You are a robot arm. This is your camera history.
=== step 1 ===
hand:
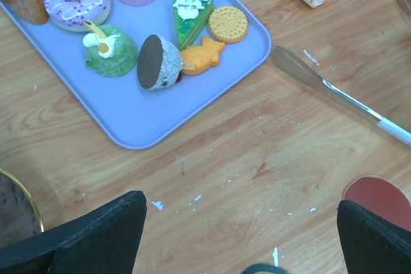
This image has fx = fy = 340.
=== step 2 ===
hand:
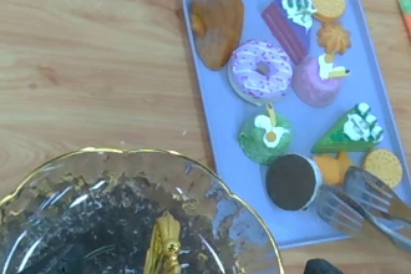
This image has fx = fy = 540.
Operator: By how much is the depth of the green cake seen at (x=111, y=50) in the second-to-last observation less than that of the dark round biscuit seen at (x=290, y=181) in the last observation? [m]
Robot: 0.190
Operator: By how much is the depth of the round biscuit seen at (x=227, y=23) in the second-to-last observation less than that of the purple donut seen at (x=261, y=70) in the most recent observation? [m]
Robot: 0.177
